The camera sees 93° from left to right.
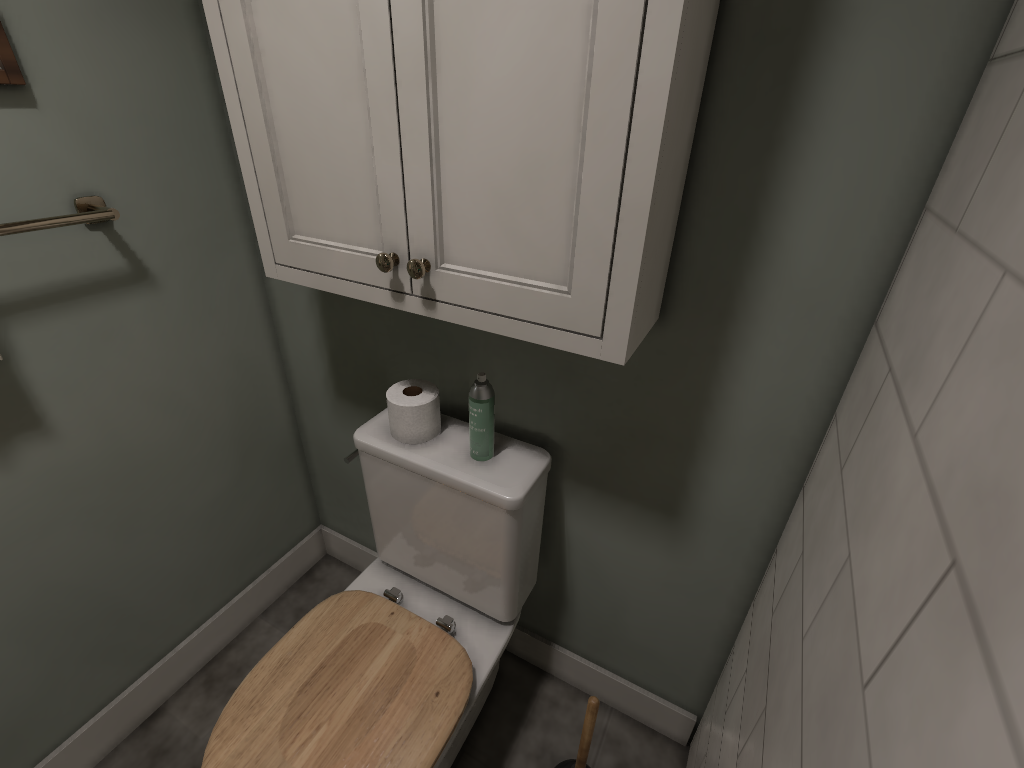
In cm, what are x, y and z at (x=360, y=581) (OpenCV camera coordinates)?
(-37.6, 49.0, 119.9)

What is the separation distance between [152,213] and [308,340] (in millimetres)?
427

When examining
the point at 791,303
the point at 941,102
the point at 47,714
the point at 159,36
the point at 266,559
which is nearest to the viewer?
the point at 941,102

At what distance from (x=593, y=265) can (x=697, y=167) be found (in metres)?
0.238

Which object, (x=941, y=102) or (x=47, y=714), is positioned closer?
(x=941, y=102)

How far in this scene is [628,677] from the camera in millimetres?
1278

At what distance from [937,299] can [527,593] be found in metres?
0.962

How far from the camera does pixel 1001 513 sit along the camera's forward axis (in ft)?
0.915

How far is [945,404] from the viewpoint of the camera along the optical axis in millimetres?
388

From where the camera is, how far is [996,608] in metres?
0.260

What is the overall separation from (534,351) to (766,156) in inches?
19.57

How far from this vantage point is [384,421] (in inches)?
43.01

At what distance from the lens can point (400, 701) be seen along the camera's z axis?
91.6 centimetres

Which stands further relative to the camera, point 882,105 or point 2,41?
point 2,41

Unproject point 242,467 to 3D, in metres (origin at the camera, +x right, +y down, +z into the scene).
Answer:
(-0.763, 0.237, 1.369)

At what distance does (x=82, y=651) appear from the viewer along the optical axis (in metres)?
1.112

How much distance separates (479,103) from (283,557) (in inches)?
60.20

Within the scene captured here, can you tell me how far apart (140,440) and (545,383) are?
93.5cm

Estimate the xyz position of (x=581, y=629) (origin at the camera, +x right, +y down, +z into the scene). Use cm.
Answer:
(18.5, 65.2, 128.4)

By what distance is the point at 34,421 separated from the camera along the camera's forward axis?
0.924 meters

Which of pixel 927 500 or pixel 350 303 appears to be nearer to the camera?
pixel 927 500

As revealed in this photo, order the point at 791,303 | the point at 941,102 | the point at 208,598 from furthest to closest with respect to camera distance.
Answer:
the point at 208,598
the point at 791,303
the point at 941,102

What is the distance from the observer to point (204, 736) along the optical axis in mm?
1257
